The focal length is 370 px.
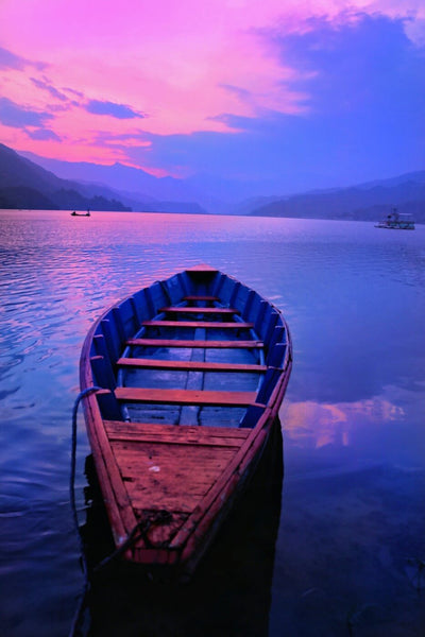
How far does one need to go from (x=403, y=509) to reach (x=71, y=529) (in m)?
4.16

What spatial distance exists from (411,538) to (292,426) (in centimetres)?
282

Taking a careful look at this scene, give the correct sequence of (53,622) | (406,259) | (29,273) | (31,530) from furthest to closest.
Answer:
(406,259) → (29,273) → (31,530) → (53,622)

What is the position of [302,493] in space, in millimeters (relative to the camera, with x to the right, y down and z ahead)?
(1250, 2434, 5195)

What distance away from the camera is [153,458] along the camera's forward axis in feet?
10.7

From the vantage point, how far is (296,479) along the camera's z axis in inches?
216

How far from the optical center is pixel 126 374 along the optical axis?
5.98 m

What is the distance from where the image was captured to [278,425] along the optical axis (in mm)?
6695

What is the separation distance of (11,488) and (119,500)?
308 cm

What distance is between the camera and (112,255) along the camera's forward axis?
35.8 m

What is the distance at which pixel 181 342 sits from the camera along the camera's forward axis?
22.5 ft

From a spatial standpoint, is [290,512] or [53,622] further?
[290,512]

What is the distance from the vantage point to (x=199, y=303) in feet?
37.4

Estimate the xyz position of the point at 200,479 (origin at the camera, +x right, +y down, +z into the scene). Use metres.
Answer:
(-0.10, 1.28, 2.97)

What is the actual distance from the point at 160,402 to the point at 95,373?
3.14ft

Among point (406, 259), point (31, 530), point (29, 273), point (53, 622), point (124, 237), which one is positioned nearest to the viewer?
point (53, 622)

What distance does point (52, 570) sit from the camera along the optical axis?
3.78 m

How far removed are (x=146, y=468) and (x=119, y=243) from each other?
4880 centimetres

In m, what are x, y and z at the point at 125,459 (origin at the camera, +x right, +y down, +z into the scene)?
(-0.74, 1.21, 3.21)

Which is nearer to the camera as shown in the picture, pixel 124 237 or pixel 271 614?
pixel 271 614

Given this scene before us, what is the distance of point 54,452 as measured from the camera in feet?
18.9

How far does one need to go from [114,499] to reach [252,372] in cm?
330

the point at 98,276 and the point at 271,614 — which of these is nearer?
the point at 271,614
